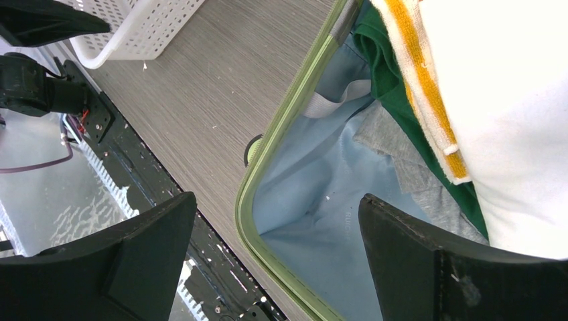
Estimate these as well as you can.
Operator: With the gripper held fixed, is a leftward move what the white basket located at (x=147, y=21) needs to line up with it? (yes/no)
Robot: no
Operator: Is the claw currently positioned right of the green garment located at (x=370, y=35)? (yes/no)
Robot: no
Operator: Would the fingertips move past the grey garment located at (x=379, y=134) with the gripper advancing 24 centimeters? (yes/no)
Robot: yes
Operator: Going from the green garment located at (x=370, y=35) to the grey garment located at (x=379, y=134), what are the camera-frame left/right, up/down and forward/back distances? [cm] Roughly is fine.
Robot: right by 3 centimeters, then down by 7 centimeters, then forward by 6 centimeters
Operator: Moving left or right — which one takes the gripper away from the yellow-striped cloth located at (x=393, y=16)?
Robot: left
